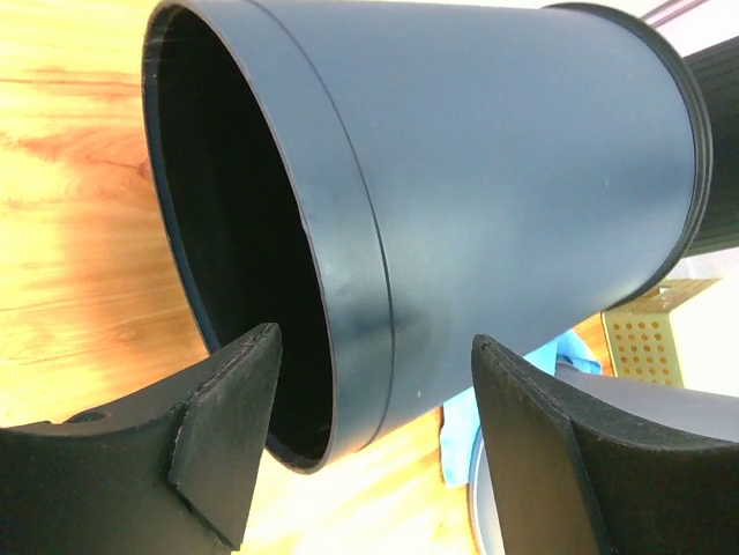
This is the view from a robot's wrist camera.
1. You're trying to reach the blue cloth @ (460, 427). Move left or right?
Right.
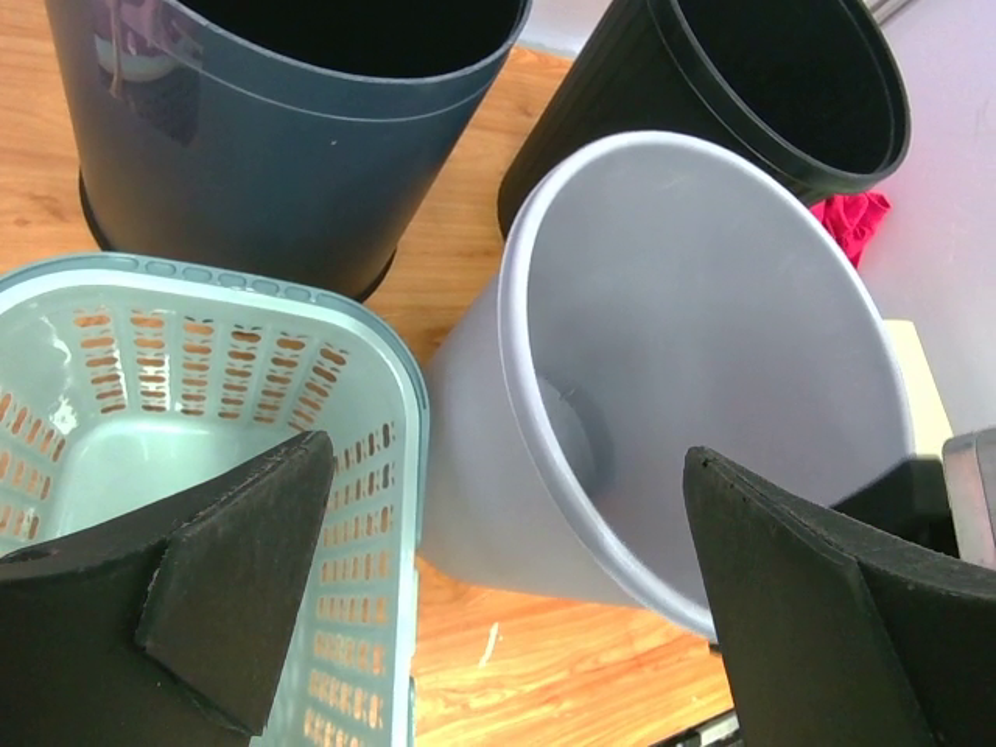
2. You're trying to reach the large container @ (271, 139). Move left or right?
Left.
